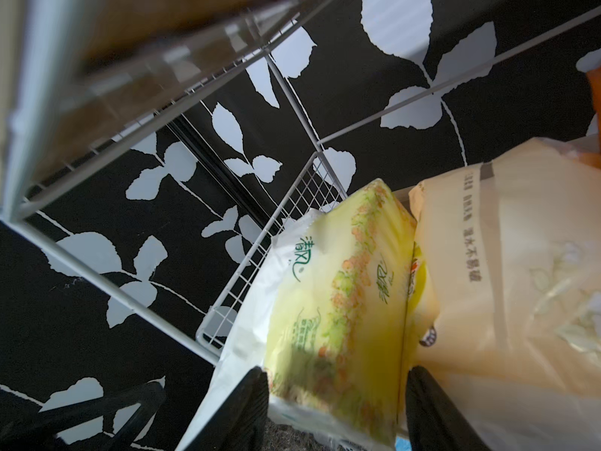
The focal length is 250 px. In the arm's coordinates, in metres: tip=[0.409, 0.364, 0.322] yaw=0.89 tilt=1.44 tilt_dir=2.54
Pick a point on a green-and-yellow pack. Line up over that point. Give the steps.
Green-and-yellow pack: pixel (339, 312)
Going straight down, the gripper lands at: (334, 376)
Gap right in the image ≈ 0.008 m
Gap up in the image ≈ 0.017 m
Image right, in the arm's axes = (cos(yaw), sin(yaw)) = (cos(0.89), sin(0.89)) = (0.629, 0.777)
Image up, in the arm's axes = (-sin(yaw), cos(yaw)) = (-0.777, 0.629)
Move = gap right * image right + gap up * image up = 0.008 * (0.629, 0.777) + 0.017 * (-0.777, 0.629) = (-0.008, 0.017) m
New position = tip + move = (0.409, 0.364) + (-0.008, 0.017) = (0.401, 0.381) m
Length of the move = sqrt((-0.008)^2 + 0.017^2) = 0.019 m
Lined up before moving (within 0.02 m)? 0.019 < 0.02, so yes
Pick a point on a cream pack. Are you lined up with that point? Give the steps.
Cream pack: pixel (542, 273)
Going straight down, the gripper lands at: (334, 376)
Gap right in the image ≈ 0.076 m
Gap up in the image ≈ 0.008 m
Image right, in the arm's axes = (cos(yaw), sin(yaw)) = (cos(0.89), sin(0.89)) = (0.629, 0.777)
Image up, in the arm's axes = (-sin(yaw), cos(yaw)) = (-0.777, 0.629)
Move = gap right * image right + gap up * image up = 0.076 * (0.629, 0.777) + 0.008 * (-0.777, 0.629) = (0.042, 0.064) m
New position = tip + move = (0.409, 0.364) + (0.042, 0.064) = (0.451, 0.428) m
Length of the move = sqrt(0.042^2 + 0.064^2) = 0.077 m
Lined up (within 0.02 m)? 0.077 >= 0.02, so no
